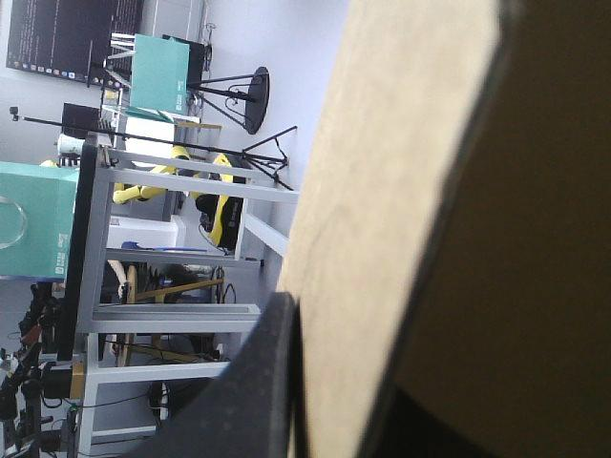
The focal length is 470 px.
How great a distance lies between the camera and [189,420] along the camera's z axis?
0.219 ft

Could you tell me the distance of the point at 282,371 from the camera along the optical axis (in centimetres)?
8.1

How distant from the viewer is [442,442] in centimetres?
6.0

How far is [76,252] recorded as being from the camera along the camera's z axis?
1310mm

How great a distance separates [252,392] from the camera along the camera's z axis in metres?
0.074

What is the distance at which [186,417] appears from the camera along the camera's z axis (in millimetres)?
67

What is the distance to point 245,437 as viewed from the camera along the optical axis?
0.062 m

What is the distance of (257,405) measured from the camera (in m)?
0.070
